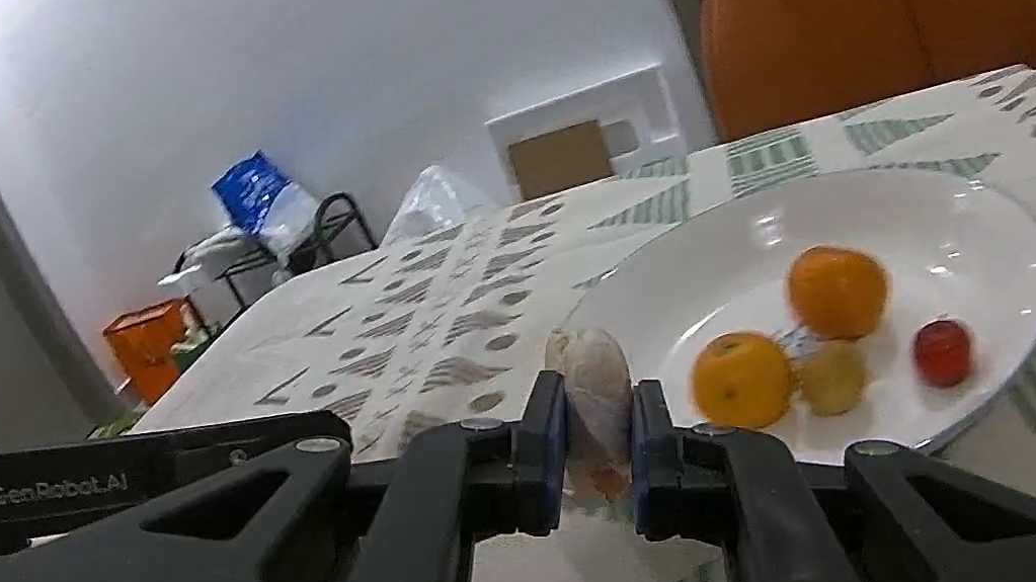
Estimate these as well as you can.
In a left-to-right mirrored copy of this picture, which half holds the yellow-green fruit located at (835, 372): right or left?
left
Is the right half of the image free of the yellow-green fruit located at (835, 372)?
no
Left or right: which direction should I push the small orange located at (745, 372) to close its gap with the photo's centre line?
left
To bring the small orange located at (745, 372) to the middle of the view, should the image content be dragged right or left?
left
